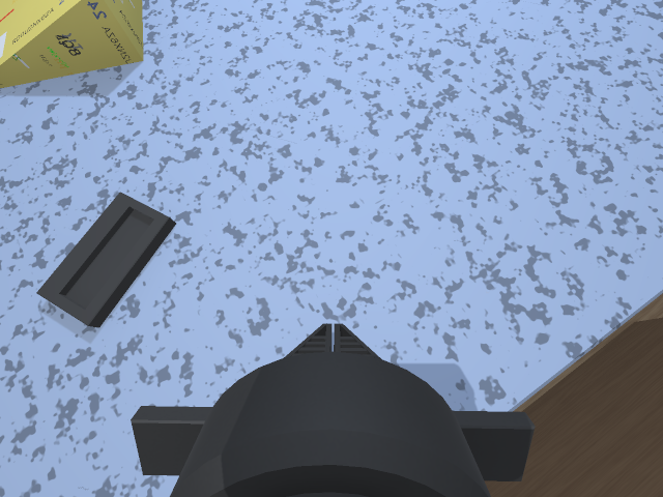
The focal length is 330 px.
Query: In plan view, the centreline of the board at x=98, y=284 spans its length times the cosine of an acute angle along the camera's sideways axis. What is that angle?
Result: 62 degrees
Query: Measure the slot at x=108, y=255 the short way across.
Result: 1.9 centimeters
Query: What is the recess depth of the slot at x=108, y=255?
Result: 0.5 centimeters
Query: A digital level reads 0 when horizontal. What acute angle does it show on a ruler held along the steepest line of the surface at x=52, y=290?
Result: 0 degrees
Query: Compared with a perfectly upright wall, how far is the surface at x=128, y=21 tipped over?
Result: 0 degrees
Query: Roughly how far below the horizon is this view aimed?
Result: 70 degrees
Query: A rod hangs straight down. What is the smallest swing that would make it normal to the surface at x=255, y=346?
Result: 0 degrees
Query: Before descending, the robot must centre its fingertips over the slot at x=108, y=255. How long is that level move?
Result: 13.5 centimeters
